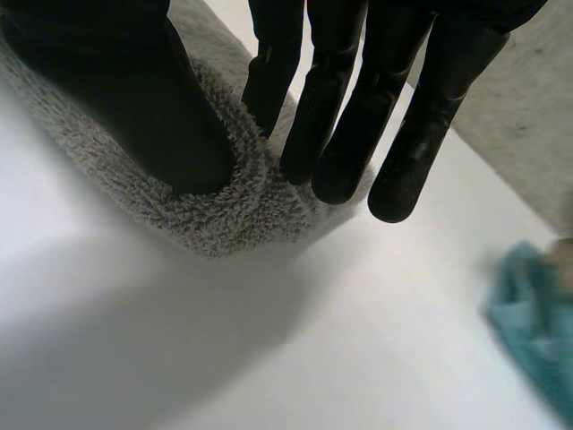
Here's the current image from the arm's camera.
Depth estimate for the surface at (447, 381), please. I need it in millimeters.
roughly 211 mm
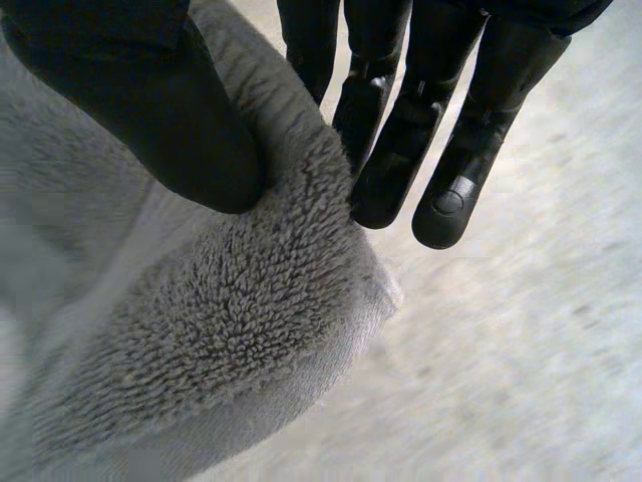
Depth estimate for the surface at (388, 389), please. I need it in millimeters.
roughly 505 mm
